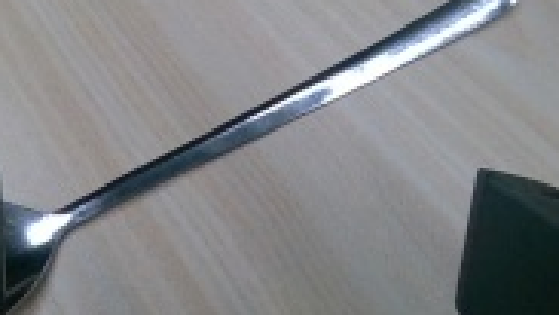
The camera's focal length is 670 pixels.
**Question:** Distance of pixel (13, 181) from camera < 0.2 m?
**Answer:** Yep.

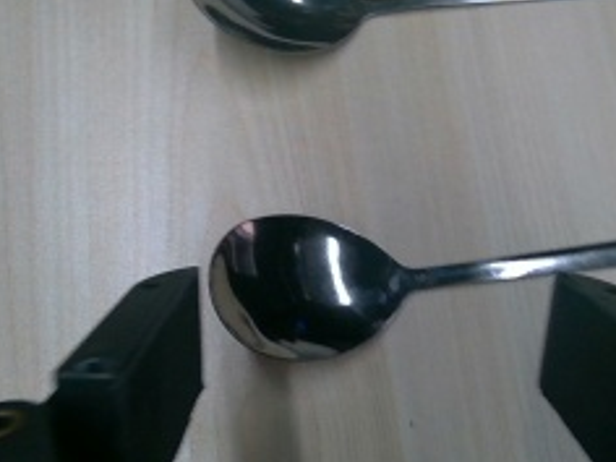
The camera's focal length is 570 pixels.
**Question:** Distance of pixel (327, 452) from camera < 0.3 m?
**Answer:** Yep.

